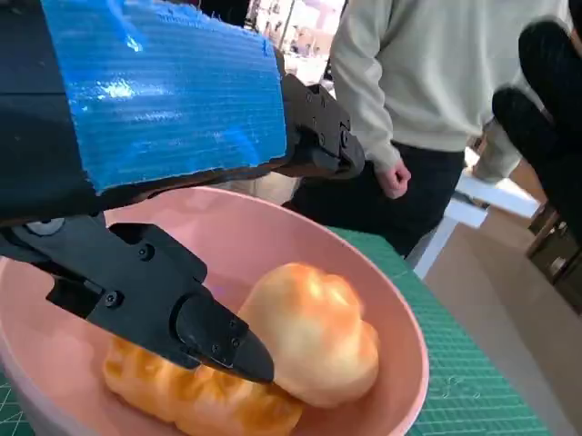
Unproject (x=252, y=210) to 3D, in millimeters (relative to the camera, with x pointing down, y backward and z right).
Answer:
(-7, -266, -28)

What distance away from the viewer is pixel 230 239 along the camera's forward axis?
26.4 cm

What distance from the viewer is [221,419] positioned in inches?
6.01

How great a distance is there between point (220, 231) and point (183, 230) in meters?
0.027

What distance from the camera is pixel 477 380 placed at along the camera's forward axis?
31.1 cm

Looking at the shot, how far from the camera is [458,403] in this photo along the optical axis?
27.8 centimetres

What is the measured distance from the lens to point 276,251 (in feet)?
0.872

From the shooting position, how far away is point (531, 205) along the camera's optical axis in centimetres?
101.9

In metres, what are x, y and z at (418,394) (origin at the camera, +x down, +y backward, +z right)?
(0.074, -0.151, 0.055)

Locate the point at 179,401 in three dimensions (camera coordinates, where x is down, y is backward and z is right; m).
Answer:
(0.078, -0.152, -0.047)

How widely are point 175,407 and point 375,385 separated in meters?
0.099

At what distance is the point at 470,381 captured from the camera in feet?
1.003

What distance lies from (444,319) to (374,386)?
24.0 cm

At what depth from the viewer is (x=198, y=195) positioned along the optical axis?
0.830 feet

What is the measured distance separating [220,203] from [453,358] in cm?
25.7

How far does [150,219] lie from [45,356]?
4.13 inches

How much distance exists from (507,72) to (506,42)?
53mm

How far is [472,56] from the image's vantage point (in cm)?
62.0
